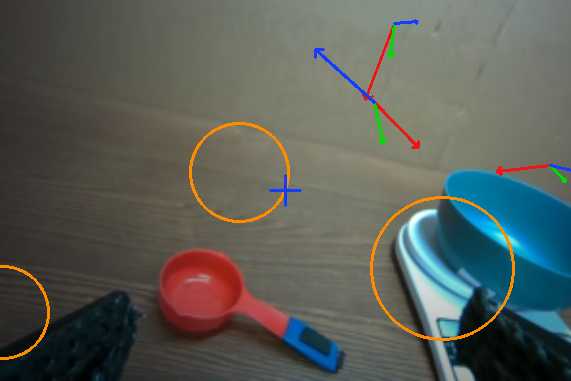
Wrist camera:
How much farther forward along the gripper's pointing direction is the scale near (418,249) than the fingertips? 221 millimeters from the fingertips.
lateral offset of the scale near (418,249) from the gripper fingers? Close to 119 millimeters right.
